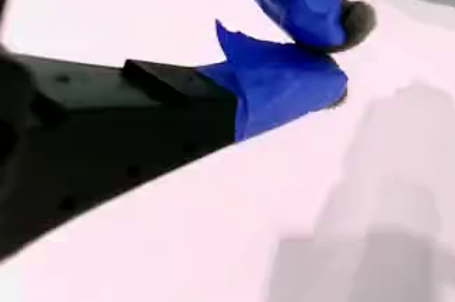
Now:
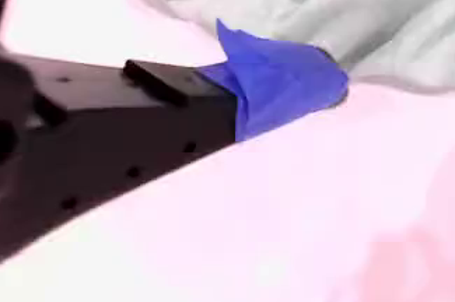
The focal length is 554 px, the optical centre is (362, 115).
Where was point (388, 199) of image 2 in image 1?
[384, 186]
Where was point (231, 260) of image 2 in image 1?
[166, 286]
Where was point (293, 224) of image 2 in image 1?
[252, 230]
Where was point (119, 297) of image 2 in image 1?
out of view
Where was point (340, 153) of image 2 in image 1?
[325, 128]
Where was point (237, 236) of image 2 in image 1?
[178, 252]
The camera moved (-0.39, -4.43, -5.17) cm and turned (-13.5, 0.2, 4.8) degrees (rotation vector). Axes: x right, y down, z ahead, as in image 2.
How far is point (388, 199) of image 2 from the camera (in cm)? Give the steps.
Match in image 1: (384, 186)
Lens distortion: small
Corrected for the turn = (384, 186) rotated by (13.5, -0.2, -4.8) degrees = (382, 53)
Disparity in y = 53 - 199 = -146 px
Pixels from centre = 53 - 115 = -62 px
Depth = (focal length * move down - pixels from centre * move ahead) / disparity = (554 * (-4.43) - (-62) * (-5.17)) / (-146) = (-2454.22 - 320.54) / (-146) = -2774.76 / (-146) = 19.0 cm
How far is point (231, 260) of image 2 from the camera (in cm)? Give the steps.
Match in image 1: (166, 286)
Lens distortion: small
Corrected for the turn = (166, 286) rotated by (13.5, -0.2, -4.8) degrees = (182, 166)
Disparity in y = 166 - 260 = -94 px
Pixels from centre = 166 - 115 = 51 px
Depth = (focal length * move down - pixels from centre * move ahead) / disparity = (554 * (-4.43) - 51 * (-5.17)) / (-94) = (-2454.22 - (-263.67)) / (-94) = -2190.55 / (-94) = 23.3 cm
